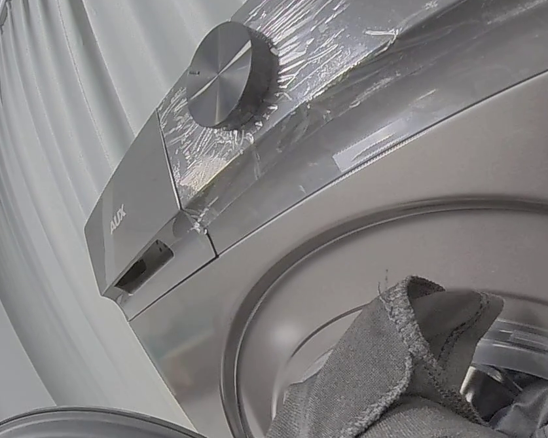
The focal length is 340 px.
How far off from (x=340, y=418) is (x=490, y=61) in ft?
0.471

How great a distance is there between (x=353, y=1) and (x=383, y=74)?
39 millimetres

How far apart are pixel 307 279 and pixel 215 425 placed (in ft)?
0.780

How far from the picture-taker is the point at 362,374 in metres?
0.084

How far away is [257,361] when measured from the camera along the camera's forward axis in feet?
0.880

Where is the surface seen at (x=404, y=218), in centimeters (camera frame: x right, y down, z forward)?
(6.5, -0.2, 16.5)

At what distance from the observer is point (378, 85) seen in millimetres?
150

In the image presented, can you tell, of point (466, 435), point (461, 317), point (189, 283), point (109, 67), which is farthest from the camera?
point (109, 67)

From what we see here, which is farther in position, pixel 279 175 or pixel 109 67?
pixel 109 67

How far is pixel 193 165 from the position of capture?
0.231 metres

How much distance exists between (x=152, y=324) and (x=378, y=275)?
0.838 ft

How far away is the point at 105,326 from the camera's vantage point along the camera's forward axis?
1.645 metres

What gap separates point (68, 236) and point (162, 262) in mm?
1644

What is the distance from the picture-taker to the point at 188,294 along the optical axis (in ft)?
0.927

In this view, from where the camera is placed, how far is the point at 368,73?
149 mm

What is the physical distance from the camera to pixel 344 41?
0.152m

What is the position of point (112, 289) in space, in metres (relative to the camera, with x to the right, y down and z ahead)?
(-0.176, 0.068, 0.356)

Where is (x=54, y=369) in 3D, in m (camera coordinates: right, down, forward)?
(-1.950, 1.158, 2.562)

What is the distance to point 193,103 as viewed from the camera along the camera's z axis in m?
0.207

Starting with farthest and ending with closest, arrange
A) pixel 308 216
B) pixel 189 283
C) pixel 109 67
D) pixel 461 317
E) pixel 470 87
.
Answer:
pixel 109 67 > pixel 189 283 > pixel 308 216 > pixel 470 87 > pixel 461 317

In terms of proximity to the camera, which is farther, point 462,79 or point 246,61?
point 246,61

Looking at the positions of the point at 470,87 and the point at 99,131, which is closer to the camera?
the point at 470,87

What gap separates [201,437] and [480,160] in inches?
13.20
